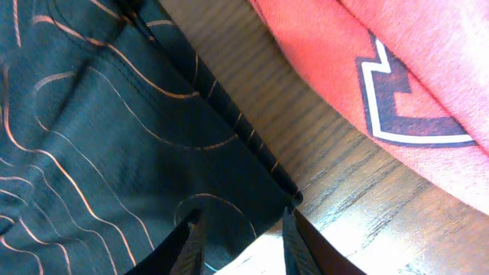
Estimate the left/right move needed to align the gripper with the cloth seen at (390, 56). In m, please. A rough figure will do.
Right by 0.06 m

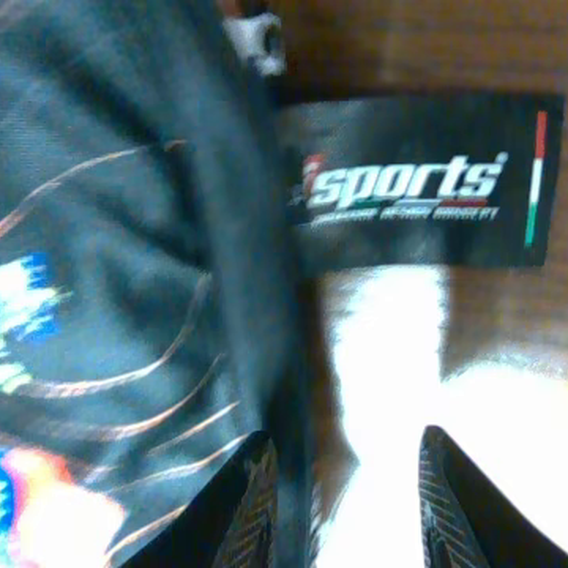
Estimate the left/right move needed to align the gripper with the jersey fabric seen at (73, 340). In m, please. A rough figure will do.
Left by 0.05 m

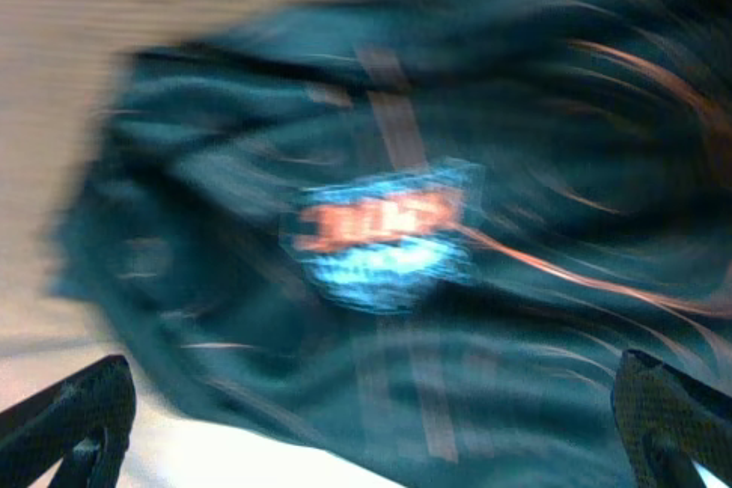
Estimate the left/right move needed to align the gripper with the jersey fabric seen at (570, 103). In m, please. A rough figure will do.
Right by 0.08 m

